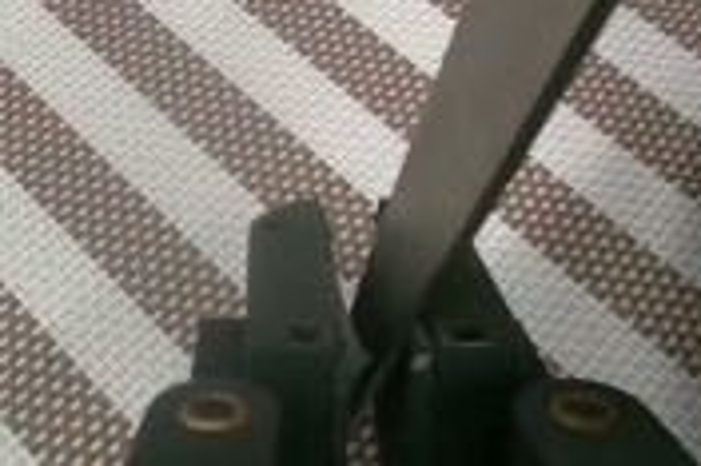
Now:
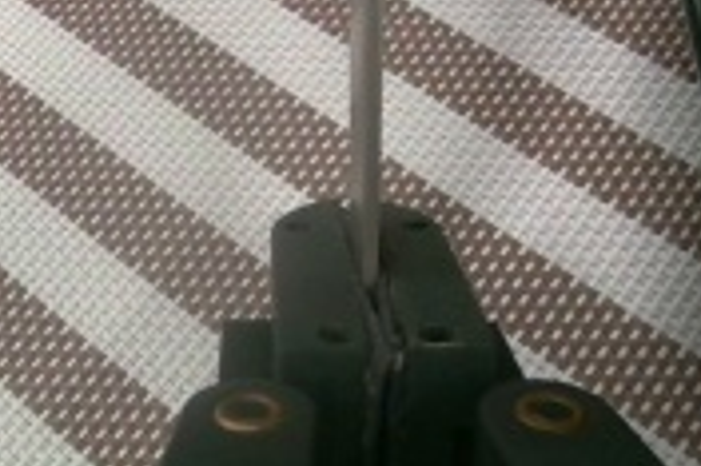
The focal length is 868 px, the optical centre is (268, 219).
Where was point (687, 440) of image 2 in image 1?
out of view
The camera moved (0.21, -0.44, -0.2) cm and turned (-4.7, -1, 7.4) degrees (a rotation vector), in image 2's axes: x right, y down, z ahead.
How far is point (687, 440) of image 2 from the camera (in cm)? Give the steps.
Match in image 1: out of view, so can't triangulate
Depth by eye ≈ 10.3 cm
